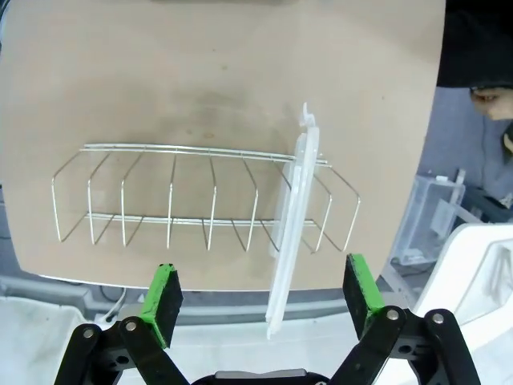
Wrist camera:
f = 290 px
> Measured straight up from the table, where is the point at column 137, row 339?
0.267 m.
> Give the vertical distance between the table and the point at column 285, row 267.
0.156 m.
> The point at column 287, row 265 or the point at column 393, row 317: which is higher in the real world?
The point at column 393, row 317.
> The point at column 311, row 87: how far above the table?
0.000 m.
